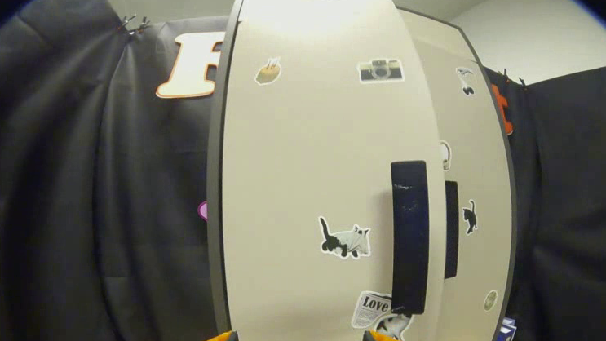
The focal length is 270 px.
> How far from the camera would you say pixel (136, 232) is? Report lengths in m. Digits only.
0.571
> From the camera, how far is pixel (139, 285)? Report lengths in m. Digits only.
0.528
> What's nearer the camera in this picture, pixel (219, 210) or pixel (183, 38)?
pixel (219, 210)
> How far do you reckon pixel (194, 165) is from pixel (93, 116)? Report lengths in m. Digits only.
0.352
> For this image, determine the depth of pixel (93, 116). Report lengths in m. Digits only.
0.531
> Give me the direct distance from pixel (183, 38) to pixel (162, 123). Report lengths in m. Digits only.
0.350
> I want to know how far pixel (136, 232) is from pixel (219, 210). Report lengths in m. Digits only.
0.454
